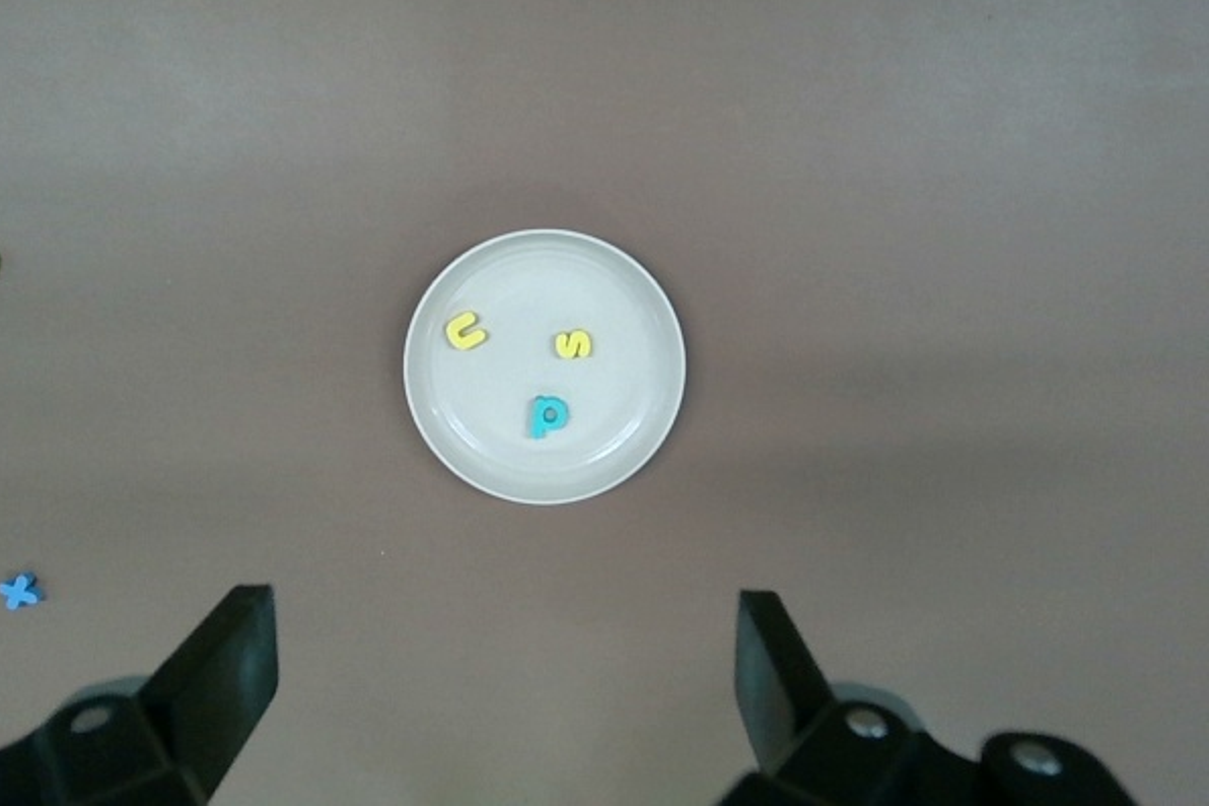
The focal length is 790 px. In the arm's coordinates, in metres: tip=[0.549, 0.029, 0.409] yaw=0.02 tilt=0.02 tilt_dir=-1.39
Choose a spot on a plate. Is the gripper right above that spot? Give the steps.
Plate: pixel (544, 360)
Going straight down, the gripper lands at: (542, 329)
Error right in the image: about 0.002 m
Error up in the image: about -0.023 m
Image right, in the arm's axes = (cos(yaw), sin(yaw)) = (cos(0.02), sin(0.02)) = (1.000, 0.020)
Image up, in the arm's axes = (-sin(yaw), cos(yaw)) = (-0.020, 1.000)
Move = error right * image right + error up * image up = 0.002 * (1.000, 0.020) + (-0.023) * (-0.020, 1.000) = (0.002, -0.023) m
New position = tip + move = (0.549, 0.029) + (0.002, -0.023) = (0.551, 0.006) m
Length of the move = sqrt(0.002^2 + (-0.023)^2) = 0.023 m
Lined up (within 0.02 m)? 0.023 >= 0.02, so no
